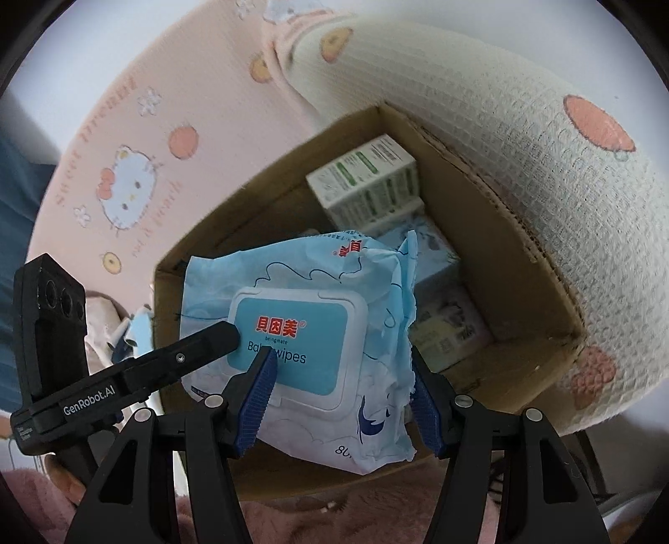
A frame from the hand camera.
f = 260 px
[request] So how much further back is pixel [428, 275] than pixel [399, 315], then?
[reply] Approx. 13.4 centimetres.
[request] Seen from the camera, which is farther off, pixel [425, 403] or pixel [295, 331]?
[reply] Pixel [295, 331].
[request] Along the viewing direction, how far away is pixel [375, 316]?
[reply] Approx. 10.8 centimetres.
[request] Work out how far pixel [310, 296] is from the camera's viewpoint.
[reply] Approx. 12.3 centimetres.
